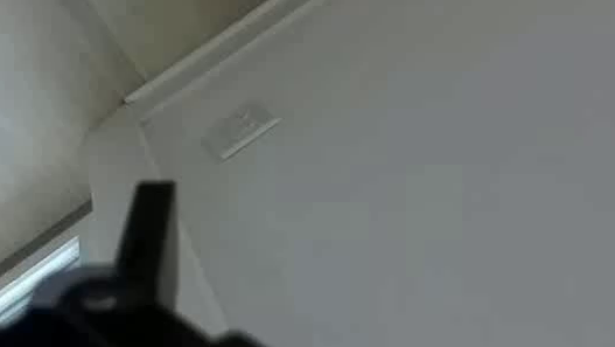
**What's the z-distance of pixel (332, 298) from the camera?**
20.9 in

**In the actual world, pixel (315, 145) is how far from pixel (602, 261)?**
14.7 in

**Which is closer: pixel (602, 261), pixel (246, 295)?**
pixel (602, 261)

**Is pixel (448, 255) more in the foreground than pixel (315, 145)? Answer yes or no.**
yes

**If I drew a straight line from pixel (332, 298) to pixel (448, 255), how long would it be?**
3.0 in

**Distance from pixel (134, 101) to pixel (326, 234)?**
31.3 in

**Which of pixel (134, 101) or pixel (326, 234) is the shorter distance from the camera?**
pixel (326, 234)

